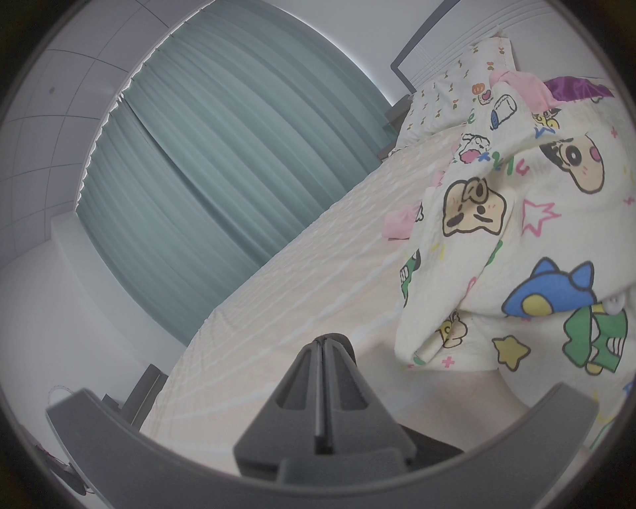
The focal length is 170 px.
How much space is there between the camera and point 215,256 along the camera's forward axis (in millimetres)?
1356

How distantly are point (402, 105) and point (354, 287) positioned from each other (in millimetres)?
1302

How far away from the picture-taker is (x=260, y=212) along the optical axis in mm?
1253

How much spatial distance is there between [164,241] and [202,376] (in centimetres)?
153.1

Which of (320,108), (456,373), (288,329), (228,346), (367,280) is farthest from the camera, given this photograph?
(320,108)

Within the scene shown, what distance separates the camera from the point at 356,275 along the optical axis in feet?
0.831

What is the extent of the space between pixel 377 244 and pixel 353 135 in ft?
3.997

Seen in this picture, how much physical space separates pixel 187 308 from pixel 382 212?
2.074 metres

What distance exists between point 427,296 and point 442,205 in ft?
0.171

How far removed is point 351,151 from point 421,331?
135.6cm

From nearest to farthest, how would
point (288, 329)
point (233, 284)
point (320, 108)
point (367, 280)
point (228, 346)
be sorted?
point (367, 280) → point (288, 329) → point (228, 346) → point (320, 108) → point (233, 284)

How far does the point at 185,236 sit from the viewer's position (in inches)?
50.44

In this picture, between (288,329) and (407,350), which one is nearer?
(407,350)

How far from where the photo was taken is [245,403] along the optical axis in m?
0.183

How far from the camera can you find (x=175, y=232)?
1263 millimetres

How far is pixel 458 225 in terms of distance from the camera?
0.081 metres

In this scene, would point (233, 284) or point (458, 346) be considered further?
point (233, 284)

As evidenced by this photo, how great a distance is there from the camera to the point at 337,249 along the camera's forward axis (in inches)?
15.19

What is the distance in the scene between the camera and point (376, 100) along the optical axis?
1020mm

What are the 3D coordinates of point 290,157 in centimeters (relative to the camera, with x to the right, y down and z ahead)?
(-19.8, -70.2, 112.9)

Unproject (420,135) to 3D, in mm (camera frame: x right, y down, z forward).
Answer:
(438, -508, 571)

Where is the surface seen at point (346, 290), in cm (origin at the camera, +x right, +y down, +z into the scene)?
(4.1, 5.1, 24.3)

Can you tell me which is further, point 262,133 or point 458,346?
point 262,133
